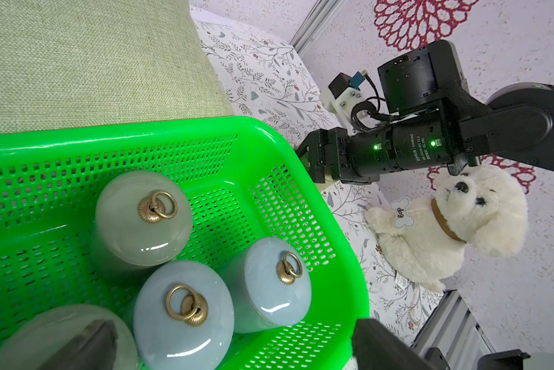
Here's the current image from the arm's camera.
- Cutting the print down the middle and keeping only the right piece, would you still have most of the blue-grey canister at (184,346)?
- No.
- Would a small pan to the right move the green basket at (127,131) closer to the edge of the picture?
- Yes.
- Which edge of the image, left or right, should be trimmed inward to remove the blue-grey canister at (184,346) while keeping the pale green canister at (16,342)?
- Right.
- If the robot was trying to centre the pale green canister at (16,342), did its aim overshoot to the right?
- Yes.
